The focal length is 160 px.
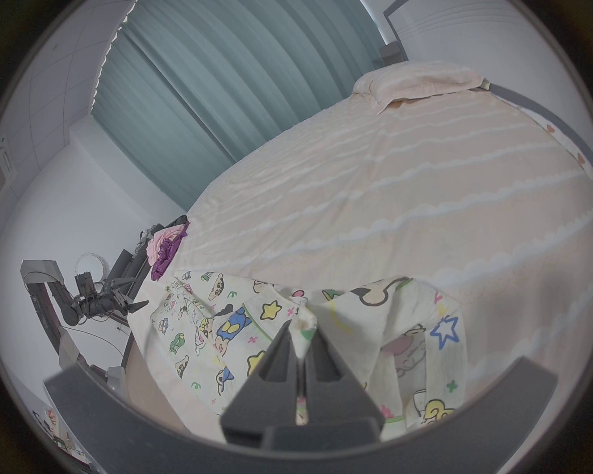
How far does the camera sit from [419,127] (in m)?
0.236

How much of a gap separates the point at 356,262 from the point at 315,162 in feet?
0.974

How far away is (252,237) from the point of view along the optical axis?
1.036 ft

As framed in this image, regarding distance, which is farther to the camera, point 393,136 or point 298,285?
point 393,136

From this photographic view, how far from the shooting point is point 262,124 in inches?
50.09

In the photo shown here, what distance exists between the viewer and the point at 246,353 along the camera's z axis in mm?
105

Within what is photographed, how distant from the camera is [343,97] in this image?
100.2 centimetres

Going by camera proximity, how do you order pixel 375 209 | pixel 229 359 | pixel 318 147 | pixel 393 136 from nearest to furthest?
1. pixel 229 359
2. pixel 375 209
3. pixel 393 136
4. pixel 318 147

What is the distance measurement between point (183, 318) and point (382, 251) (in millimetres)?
367

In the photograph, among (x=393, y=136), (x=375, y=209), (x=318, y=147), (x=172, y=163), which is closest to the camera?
(x=375, y=209)

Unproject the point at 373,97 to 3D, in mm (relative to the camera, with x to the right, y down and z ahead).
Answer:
(279, -507, 428)

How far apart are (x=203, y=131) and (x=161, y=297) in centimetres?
167.6

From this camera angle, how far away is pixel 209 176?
1.790 meters

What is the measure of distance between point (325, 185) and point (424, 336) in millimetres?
263

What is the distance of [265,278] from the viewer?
0.223m

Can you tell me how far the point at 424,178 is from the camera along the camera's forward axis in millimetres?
170

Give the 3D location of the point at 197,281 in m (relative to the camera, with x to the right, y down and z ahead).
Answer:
(-0.227, 0.102, 0.322)

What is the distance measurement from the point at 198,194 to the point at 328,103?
6.625ft

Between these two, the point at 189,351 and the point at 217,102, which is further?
the point at 217,102

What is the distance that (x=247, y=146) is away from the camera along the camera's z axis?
4.805 ft

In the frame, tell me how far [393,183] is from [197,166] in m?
2.172

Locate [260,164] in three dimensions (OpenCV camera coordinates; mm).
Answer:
(-175, -350, 714)

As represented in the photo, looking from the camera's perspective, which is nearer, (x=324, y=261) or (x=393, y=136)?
(x=324, y=261)
